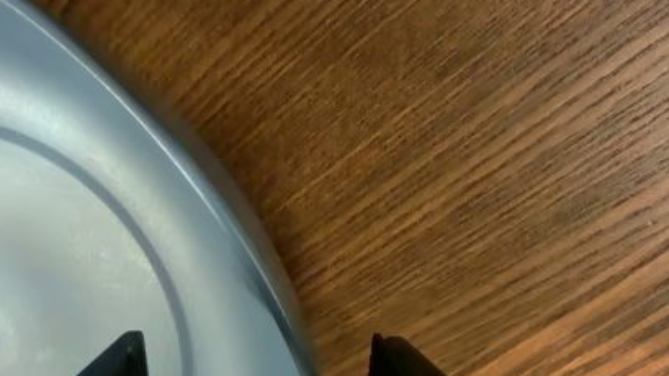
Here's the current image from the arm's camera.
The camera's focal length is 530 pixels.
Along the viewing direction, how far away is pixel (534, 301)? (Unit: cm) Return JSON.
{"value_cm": 11.7}
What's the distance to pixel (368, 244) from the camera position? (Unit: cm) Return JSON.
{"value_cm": 11.7}
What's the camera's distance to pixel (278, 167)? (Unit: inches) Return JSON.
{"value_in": 4.5}
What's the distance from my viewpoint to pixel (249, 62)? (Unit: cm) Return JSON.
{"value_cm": 10.8}
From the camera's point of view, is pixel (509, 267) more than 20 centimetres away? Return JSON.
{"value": false}
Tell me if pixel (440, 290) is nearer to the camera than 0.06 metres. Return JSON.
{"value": false}
